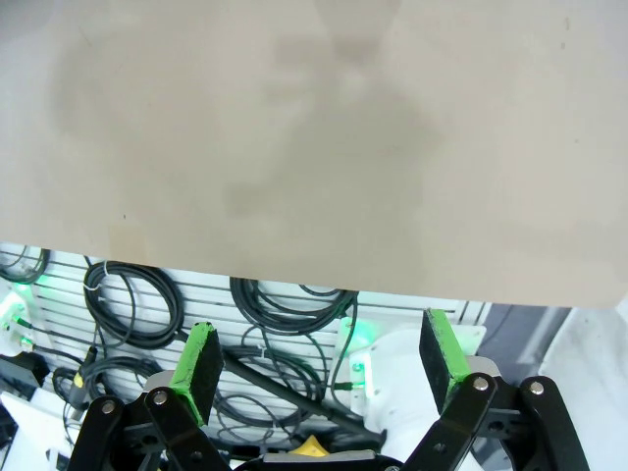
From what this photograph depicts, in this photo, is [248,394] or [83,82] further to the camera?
[248,394]

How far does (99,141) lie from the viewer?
272 millimetres

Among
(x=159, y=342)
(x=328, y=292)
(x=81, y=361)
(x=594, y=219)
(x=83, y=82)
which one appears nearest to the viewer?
(x=83, y=82)

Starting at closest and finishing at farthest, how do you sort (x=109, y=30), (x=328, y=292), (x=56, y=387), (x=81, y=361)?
(x=109, y=30), (x=328, y=292), (x=81, y=361), (x=56, y=387)

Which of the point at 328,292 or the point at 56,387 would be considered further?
the point at 56,387

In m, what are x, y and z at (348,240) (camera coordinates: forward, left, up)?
(0.312, -0.030, 0.004)

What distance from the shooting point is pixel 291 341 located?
557 millimetres

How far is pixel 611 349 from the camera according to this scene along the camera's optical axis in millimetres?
1047

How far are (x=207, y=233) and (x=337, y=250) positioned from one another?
118 millimetres

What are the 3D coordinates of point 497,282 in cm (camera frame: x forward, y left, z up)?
(32.7, -18.4, -3.7)

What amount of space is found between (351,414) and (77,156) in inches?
23.87

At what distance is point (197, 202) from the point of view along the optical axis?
0.299 meters

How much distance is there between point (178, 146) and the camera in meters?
0.275

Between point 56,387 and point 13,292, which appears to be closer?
point 13,292

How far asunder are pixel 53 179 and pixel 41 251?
0.993 ft

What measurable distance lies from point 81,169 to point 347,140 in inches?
9.79

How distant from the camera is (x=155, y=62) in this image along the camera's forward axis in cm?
24.1

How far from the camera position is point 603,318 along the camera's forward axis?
1.135 metres

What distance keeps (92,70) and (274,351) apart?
0.478 meters

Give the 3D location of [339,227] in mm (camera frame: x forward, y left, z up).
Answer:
(306, -21, 16)

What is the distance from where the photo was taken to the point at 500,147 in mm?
266

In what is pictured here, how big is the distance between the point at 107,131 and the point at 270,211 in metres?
0.166

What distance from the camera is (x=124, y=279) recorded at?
0.505 metres
